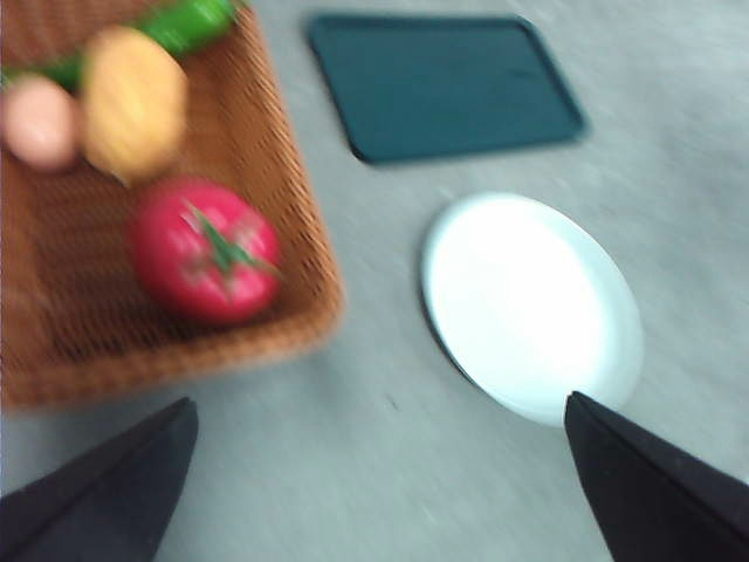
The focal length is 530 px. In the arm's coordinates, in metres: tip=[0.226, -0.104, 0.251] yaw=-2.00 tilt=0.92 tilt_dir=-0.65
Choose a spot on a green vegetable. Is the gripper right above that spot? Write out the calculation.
Green vegetable: pixel (186, 25)
Spot straight below the gripper: (280, 526)
Gap right in the image ≈ -0.102 m
Gap up in the image ≈ 0.307 m
Image right, in the arm's axes = (cos(yaw), sin(yaw)) = (cos(-2.00), sin(-2.00)) = (-0.416, -0.909)
Image up, in the arm's axes = (-sin(yaw), cos(yaw)) = (0.909, -0.416)
Move = gap right · image right + gap up · image up = -0.102 · (-0.416, -0.909) + 0.307 · (0.909, -0.416) = (0.321, -0.035) m
Target = tip + move = (0.226, -0.104) + (0.321, -0.035) = (0.547, -0.139) m
Distance to move = √(0.321² + (-0.035)²) = 0.323 m
Lined up (within 0.02 m)? 0.323 ≥ 0.02, so no
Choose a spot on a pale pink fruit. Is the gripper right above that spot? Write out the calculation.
Pale pink fruit: pixel (39, 122)
Spot straight below the gripper: (280, 526)
Gap right in the image ≈ -0.172 m
Gap up in the image ≈ 0.212 m
Image right, in the arm's axes = (cos(yaw), sin(yaw)) = (cos(-2.00), sin(-2.00)) = (-0.416, -0.909)
Image up, in the arm's axes = (-sin(yaw), cos(yaw)) = (0.909, -0.416)
Move = gap right · image right + gap up · image up = -0.172 · (-0.416, -0.909) + 0.212 · (0.909, -0.416) = (0.264, 0.068) m
Target = tip + move = (0.226, -0.104) + (0.264, 0.068) = (0.490, -0.036) m
Distance to move = √(0.264² + 0.068²) = 0.273 m
Lined up (within 0.02 m)? 0.273 ≥ 0.02, so no
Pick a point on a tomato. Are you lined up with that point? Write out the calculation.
Tomato: pixel (205, 251)
Spot straight below the gripper: (280, 526)
Gap right in the image ≈ -0.062 m
Gap up in the image ≈ 0.126 m
Image right, in the arm's axes = (cos(yaw), sin(yaw)) = (cos(-2.00), sin(-2.00)) = (-0.416, -0.909)
Image up, in the arm's axes = (-sin(yaw), cos(yaw)) = (0.909, -0.416)
Move = gap right · image right + gap up · image up = -0.062 · (-0.416, -0.909) + 0.126 · (0.909, -0.416) = (0.140, 0.004) m
Target = tip + move = (0.226, -0.104) + (0.140, 0.004) = (0.366, -0.100) m
Distance to move = √(0.140² + 0.004²) = 0.140 m
Lined up (within 0.02 m)? 0.140 ≥ 0.02, so no
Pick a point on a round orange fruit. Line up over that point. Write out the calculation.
Round orange fruit: pixel (134, 103)
Spot straight below the gripper: (280, 526)
Gap right in the image ≈ -0.117 m
Gap up in the image ≈ 0.218 m
Image right, in the arm's axes = (cos(yaw), sin(yaw)) = (cos(-2.00), sin(-2.00)) = (-0.416, -0.909)
Image up, in the arm's axes = (-sin(yaw), cos(yaw)) = (0.909, -0.416)
Move = gap right · image right + gap up · image up = -0.117 · (-0.416, -0.909) + 0.218 · (0.909, -0.416) = (0.247, 0.016) m
Target = tip + move = (0.226, -0.104) + (0.247, 0.016) = (0.473, -0.088) m
Distance to move = √(0.247² + 0.016²) = 0.248 m
Lined up before the move (within 0.02 m)? 0.248 ≥ 0.02, so no
